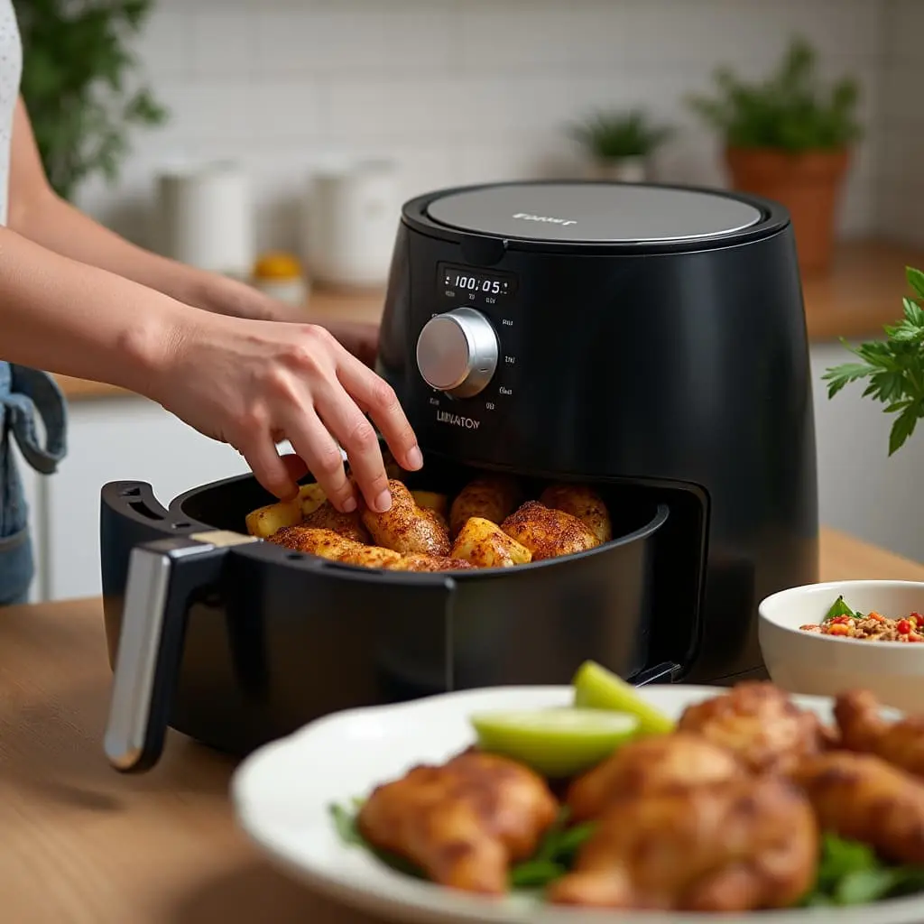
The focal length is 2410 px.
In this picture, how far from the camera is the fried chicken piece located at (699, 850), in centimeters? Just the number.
100.7

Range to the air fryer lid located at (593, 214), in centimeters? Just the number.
143.7

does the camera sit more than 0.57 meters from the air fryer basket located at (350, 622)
yep

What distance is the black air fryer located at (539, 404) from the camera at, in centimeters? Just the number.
135.6

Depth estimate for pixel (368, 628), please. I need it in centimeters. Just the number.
120.4

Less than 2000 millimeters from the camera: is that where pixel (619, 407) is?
yep

